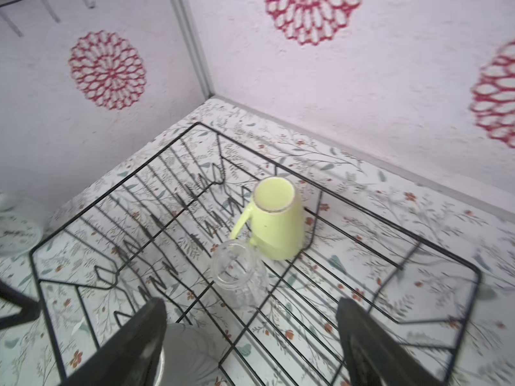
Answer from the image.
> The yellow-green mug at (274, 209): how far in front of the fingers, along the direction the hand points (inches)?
approx. 6.5 in
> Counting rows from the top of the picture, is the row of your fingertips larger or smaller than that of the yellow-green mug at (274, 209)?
larger
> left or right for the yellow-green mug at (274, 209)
right
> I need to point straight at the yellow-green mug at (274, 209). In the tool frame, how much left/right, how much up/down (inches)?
right 1.0 in, down 2.0 in
